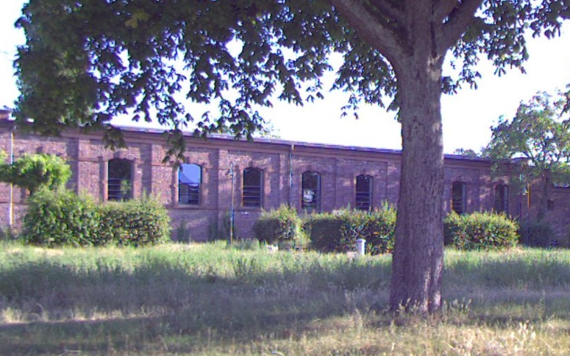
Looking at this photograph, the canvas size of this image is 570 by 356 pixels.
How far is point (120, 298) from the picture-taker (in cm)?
1061

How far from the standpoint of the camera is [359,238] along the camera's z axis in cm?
3478

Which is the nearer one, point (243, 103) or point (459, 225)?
point (243, 103)

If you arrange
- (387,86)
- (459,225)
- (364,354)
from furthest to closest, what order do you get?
(459,225) > (387,86) > (364,354)

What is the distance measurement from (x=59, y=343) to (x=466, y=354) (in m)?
4.19

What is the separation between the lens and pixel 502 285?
14.2 metres

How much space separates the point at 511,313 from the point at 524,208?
51824mm

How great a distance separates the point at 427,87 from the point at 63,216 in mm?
23418

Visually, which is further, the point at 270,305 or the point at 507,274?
the point at 507,274

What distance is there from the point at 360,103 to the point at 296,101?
193 cm

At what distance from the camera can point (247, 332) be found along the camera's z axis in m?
8.08

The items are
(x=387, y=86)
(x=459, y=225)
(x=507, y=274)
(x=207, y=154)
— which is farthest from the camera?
(x=207, y=154)

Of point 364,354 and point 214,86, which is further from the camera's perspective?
point 214,86

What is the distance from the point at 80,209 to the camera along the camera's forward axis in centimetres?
3015

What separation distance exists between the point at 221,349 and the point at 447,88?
7.11m

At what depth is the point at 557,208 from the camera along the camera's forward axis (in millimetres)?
59710

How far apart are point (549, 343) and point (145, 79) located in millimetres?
6433

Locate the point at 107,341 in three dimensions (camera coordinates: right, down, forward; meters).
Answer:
(-1.80, 1.63, 7.59)

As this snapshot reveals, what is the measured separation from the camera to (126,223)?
1220 inches

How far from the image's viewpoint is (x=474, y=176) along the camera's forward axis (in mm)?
56082

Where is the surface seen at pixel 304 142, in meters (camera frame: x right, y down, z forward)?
(1.40, -2.29, 50.13)

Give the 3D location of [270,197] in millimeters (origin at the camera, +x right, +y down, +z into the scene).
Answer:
(-859, 1263, 49210)

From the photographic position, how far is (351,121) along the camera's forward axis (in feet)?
45.2
